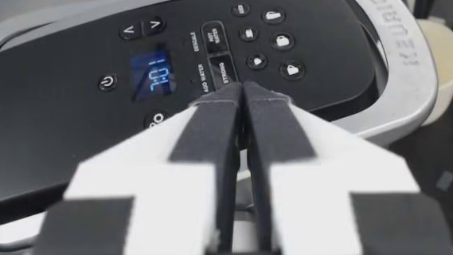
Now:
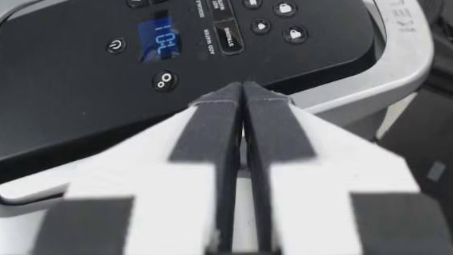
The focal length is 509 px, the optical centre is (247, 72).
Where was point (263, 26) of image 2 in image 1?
[260, 61]
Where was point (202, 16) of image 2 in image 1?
[197, 50]
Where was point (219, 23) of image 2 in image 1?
[214, 57]
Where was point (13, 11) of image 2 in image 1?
[7, 39]
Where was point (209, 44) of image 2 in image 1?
[203, 81]
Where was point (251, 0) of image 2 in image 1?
[248, 32]
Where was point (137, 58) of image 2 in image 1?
[129, 96]
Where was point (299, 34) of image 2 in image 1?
[297, 70]
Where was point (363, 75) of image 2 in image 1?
[363, 114]
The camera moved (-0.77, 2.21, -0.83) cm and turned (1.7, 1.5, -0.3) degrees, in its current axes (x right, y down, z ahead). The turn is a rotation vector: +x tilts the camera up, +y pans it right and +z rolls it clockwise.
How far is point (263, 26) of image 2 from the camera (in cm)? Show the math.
In image 1: (260, 61)
Lens distortion: small
With the camera's turn undone = (260, 61) rotated by (-1.7, -1.5, 0.3) degrees = (247, 76)
Disparity in y = 76 − 26 = 50 px
Pixels from centre = 76 − 72 = 4 px
Depth = (focal length × move down − pixels from centre × move ahead) / disparity = (509 × 2.21 − 4 × (-0.83)) / 50 = (1124.89 − (-3.32)) / 50 = 1128.21 / 50 = 22.6 cm
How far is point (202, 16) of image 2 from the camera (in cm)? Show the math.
In image 1: (197, 50)
Lens distortion: small
With the camera's turn undone = (197, 50) rotated by (-1.7, -1.5, 0.3) degrees = (184, 65)
Disparity in y = 65 − 16 = 49 px
Pixels from centre = 65 − 72 = -7 px
Depth = (focal length × move down − pixels from centre × move ahead) / disparity = (509 × 2.21 − (-7) × (-0.83)) / 49 = (1124.89 − 5.81) / 49 = 1119.08 / 49 = 22.8 cm
